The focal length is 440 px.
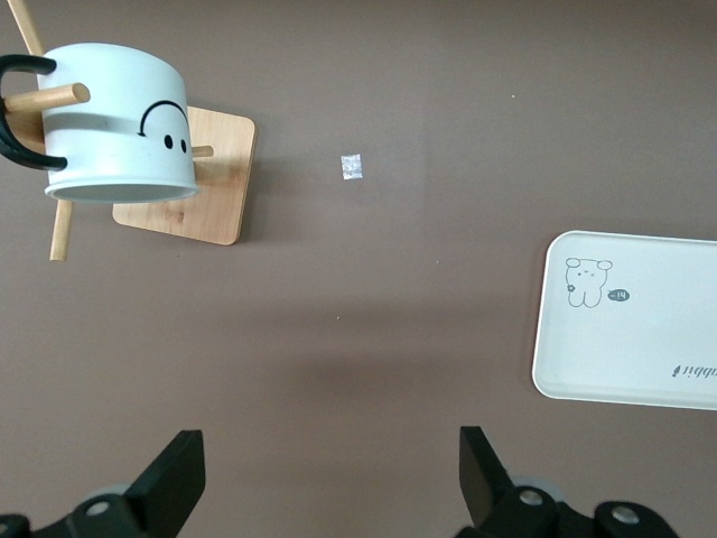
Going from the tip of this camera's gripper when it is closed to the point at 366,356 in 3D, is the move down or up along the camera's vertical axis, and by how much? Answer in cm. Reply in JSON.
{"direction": "down", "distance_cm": 4.8}

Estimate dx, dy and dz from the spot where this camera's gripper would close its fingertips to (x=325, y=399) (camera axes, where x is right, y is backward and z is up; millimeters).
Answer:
(-39, -417, -106)

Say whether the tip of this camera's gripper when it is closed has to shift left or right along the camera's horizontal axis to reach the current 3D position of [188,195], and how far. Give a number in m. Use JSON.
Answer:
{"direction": "left", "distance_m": 0.123}

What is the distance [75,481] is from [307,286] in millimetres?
429

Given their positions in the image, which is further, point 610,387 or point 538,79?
point 610,387

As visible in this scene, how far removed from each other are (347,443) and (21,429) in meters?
0.450

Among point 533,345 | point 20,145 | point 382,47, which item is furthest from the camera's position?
point 533,345

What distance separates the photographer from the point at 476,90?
1.759 ft

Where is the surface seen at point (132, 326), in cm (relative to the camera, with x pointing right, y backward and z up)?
(-30.6, -57.5, -7.0)

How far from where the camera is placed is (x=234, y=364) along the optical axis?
57.8 cm

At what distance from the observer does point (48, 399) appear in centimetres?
58.8

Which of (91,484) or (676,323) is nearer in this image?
(676,323)

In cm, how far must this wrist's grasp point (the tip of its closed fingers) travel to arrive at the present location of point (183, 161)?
22.6

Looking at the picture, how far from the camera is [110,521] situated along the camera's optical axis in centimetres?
9.8

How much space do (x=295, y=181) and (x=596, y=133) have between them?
38.3 centimetres

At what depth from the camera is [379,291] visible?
56.5 cm

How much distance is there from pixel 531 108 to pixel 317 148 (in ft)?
0.891

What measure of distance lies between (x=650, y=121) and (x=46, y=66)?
61.8cm

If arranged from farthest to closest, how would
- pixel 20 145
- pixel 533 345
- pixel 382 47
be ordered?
pixel 533 345 → pixel 382 47 → pixel 20 145

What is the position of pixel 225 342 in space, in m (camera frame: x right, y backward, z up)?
(-0.181, -0.575, -0.091)

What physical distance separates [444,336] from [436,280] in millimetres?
75

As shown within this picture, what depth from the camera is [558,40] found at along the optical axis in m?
0.528

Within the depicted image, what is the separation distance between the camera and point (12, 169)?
556mm

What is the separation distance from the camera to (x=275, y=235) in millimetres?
560

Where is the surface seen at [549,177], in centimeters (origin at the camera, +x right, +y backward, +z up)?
(23.7, -54.6, 12.2)

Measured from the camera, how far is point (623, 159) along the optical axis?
542mm

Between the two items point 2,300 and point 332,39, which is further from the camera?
point 2,300
